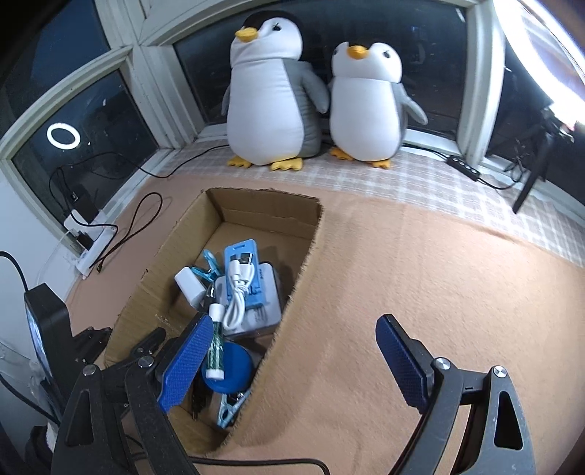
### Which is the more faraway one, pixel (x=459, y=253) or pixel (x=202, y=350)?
Pixel (x=459, y=253)

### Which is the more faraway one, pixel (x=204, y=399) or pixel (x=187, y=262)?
Pixel (x=187, y=262)

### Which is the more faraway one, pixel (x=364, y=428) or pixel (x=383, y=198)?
Pixel (x=383, y=198)

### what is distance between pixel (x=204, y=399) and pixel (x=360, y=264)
Around 22.1 cm

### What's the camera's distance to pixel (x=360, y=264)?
Around 24.5 cm

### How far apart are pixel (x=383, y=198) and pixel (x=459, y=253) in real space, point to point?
Around 13.1 cm

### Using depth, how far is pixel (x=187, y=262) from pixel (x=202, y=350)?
Around 20.3 cm

